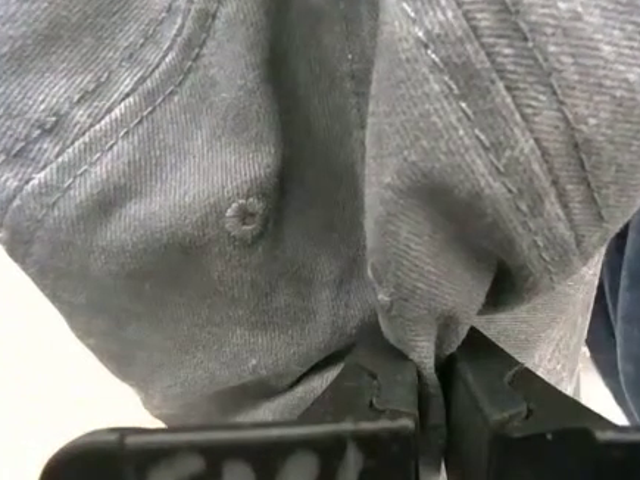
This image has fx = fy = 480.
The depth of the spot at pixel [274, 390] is 106 millimeters.
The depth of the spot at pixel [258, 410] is 108 millimeters.
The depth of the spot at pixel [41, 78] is 86 millimeters.
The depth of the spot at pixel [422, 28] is 63 millimeters.
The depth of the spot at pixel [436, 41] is 63 millimeters.
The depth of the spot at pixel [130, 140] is 87 millimeters.
